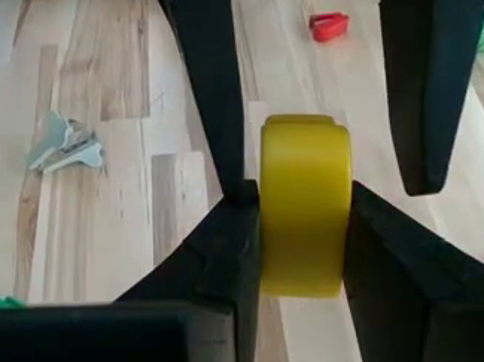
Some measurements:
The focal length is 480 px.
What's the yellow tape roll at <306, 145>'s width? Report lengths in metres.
Width-wise, the yellow tape roll at <306, 145> comes in at 0.017 m.
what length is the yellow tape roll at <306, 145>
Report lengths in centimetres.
In real life, the yellow tape roll at <306, 145> is about 3.7 cm long.
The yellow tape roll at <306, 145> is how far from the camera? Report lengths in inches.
In this image, the depth of the yellow tape roll at <306, 145> is roughly 3.7 in.
